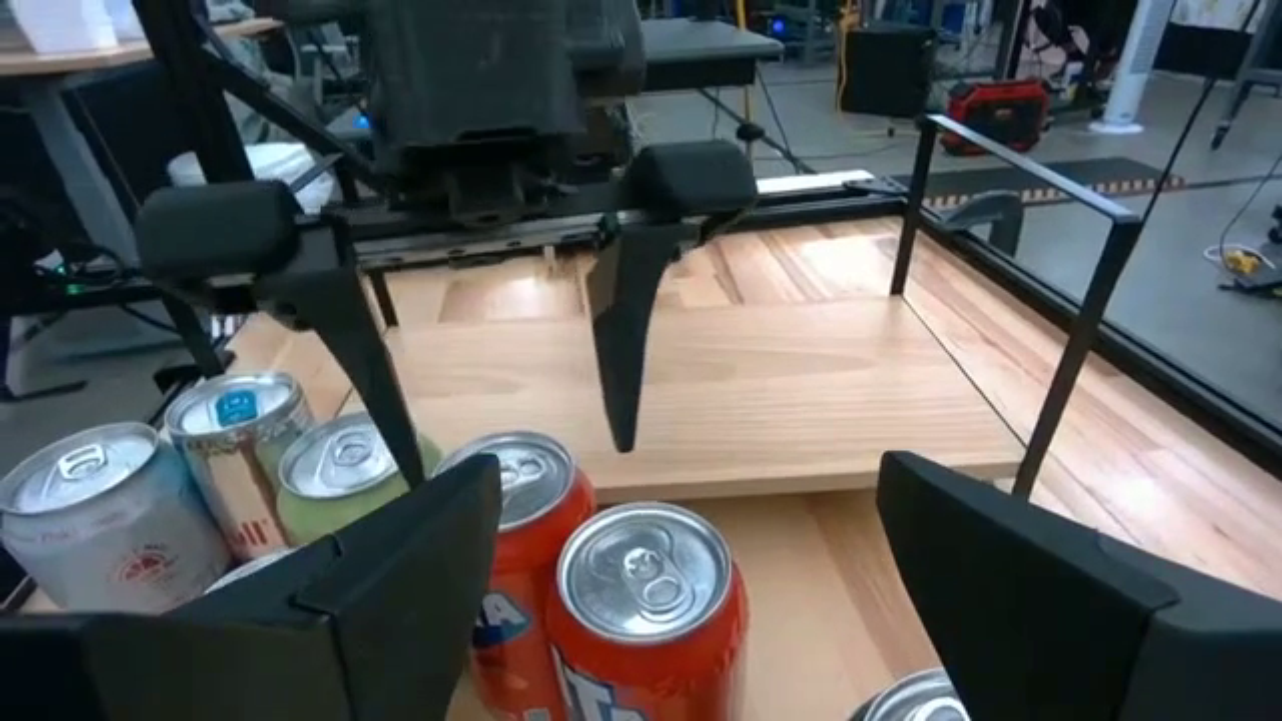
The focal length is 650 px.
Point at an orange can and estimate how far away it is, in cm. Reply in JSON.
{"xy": [648, 609], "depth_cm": 18.9}
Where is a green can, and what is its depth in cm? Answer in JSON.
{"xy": [341, 473], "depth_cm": 25.2}
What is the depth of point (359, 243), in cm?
20.8
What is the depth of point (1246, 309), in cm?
205.0
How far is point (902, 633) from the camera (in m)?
0.31
